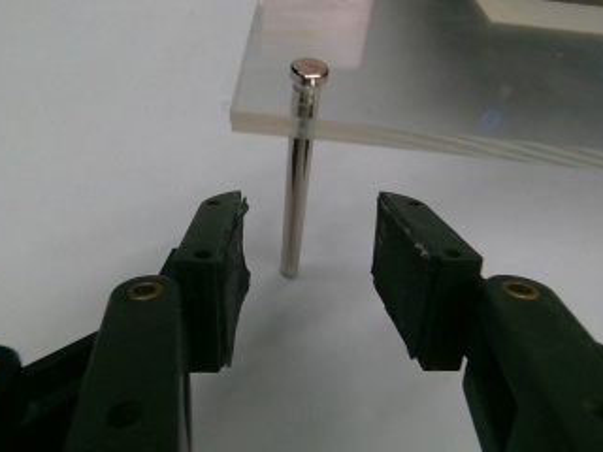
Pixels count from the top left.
What's the 3D distance the spot at pixel (x=349, y=407) to the spot at pixel (x=266, y=419)?

0.9 inches

Under 2 inches from the camera, the spot at pixel (x=266, y=419)?

No

How much more depth does the spot at pixel (x=488, y=161) have than the spot at pixel (x=138, y=262)?

1.7 inches

Range to the spot at pixel (x=349, y=407)?

4.6 inches

Which one is less deep in the scene, the spot at pixel (x=8, y=219) or the spot at pixel (x=306, y=66)?

The spot at pixel (x=306, y=66)

Estimate the distance from the camera to the spot at pixel (x=0, y=161).

5.7 inches

What's the as-the-crow-flies distance from the spot at pixel (x=138, y=262) to the spot at pixel (x=0, y=161)?

2.7 inches

